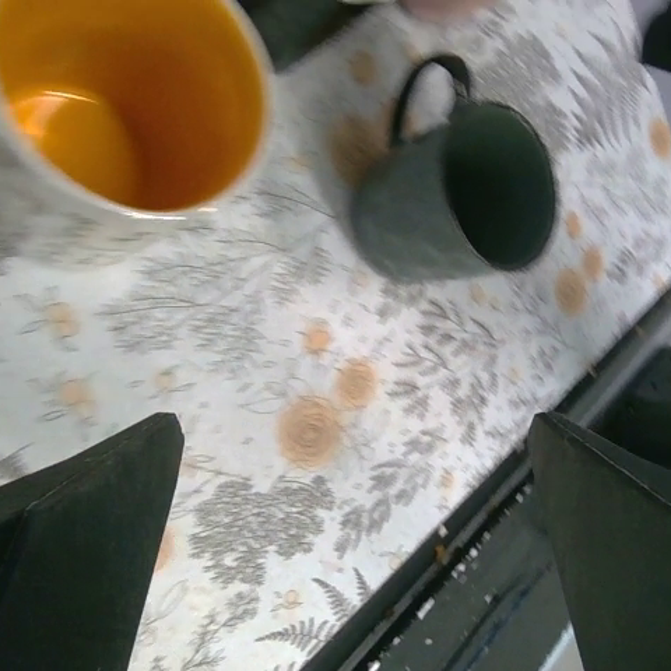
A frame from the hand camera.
Input: If the camera pans right, does the mug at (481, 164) leave the frame earlier or later than whatever is at the centre right now?
Output: later
Input: If the image were displayed upside down on a monitor, which of the handle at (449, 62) or the mug would a viewer see further down the screen?
Output: the handle
Input: Working up from the photo's lower edge, would the handle be met sooner than the mug?
Output: no
